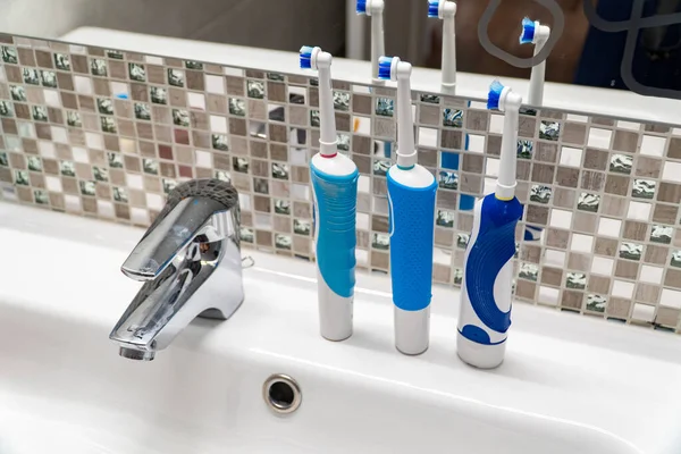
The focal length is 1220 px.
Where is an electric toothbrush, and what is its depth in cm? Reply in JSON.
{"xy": [410, 223], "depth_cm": 90.7}
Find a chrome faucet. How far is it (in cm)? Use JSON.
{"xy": [184, 268], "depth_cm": 97.0}
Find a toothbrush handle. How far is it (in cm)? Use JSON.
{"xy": [336, 250], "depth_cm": 94.5}
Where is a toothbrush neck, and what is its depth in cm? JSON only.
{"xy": [509, 154], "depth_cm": 86.8}
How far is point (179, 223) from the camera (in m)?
0.933
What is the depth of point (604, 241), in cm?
97.6
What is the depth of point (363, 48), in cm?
98.5
